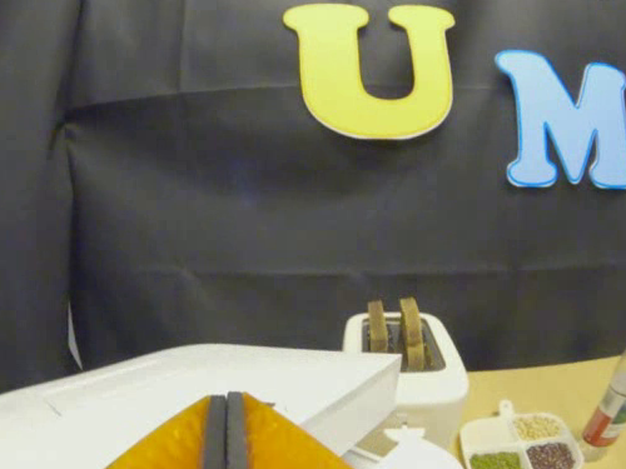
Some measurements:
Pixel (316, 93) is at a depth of 71.5 cm.
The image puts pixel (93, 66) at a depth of 76.1 cm.
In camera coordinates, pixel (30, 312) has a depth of 69.4 cm.
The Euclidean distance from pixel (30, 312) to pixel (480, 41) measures 115.2 cm.
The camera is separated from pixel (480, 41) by 67.3 cm.
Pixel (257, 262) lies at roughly 77.0 cm from the camera.
